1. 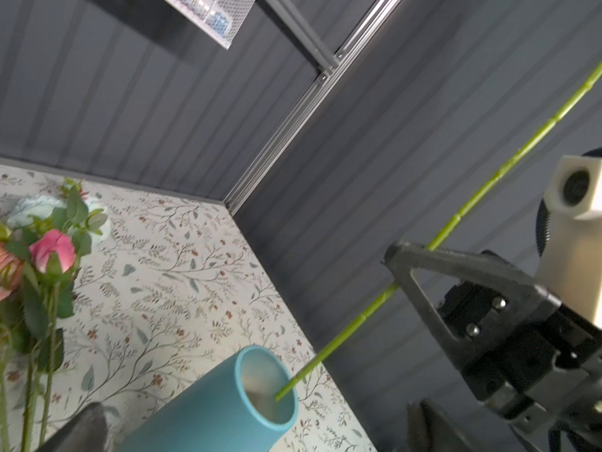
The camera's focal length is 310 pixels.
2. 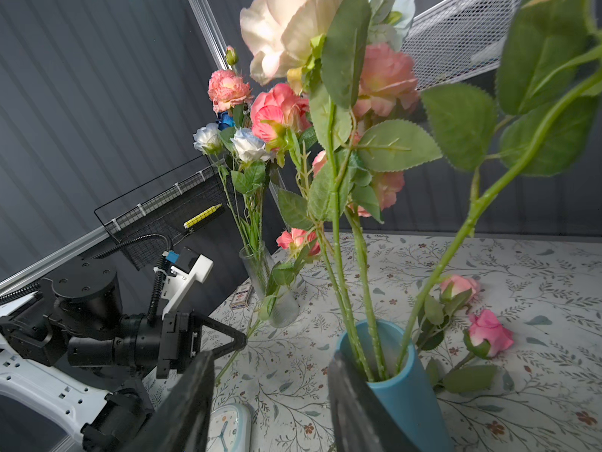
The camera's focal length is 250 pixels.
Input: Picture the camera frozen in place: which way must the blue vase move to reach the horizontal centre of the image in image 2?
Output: Left
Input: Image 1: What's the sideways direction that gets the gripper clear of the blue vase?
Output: Right
